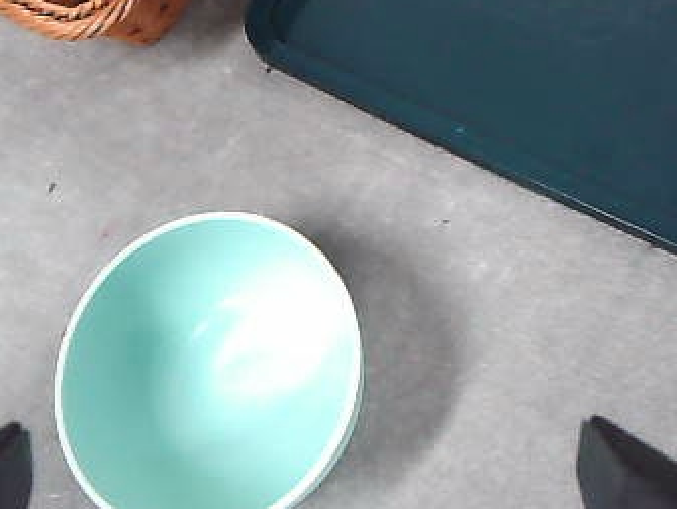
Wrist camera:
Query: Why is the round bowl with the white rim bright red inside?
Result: It isn't red; the inside of the bowl is a pale mint green.
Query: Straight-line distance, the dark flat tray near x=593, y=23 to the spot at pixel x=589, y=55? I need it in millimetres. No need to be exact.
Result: 16
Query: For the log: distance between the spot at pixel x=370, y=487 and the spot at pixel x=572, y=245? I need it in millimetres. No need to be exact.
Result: 123
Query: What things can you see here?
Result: A mint-green bowl, a dark tray, part of a woven basket, a grey surface and the gripper's fingertips.
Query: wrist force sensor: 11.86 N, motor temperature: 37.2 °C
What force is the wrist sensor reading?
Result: The wrist force sensor reads 11.86 N.
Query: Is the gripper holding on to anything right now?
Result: No, the gripper's fingers are apart and nothing is held between them.
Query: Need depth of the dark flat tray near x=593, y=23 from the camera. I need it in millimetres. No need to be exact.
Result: 388
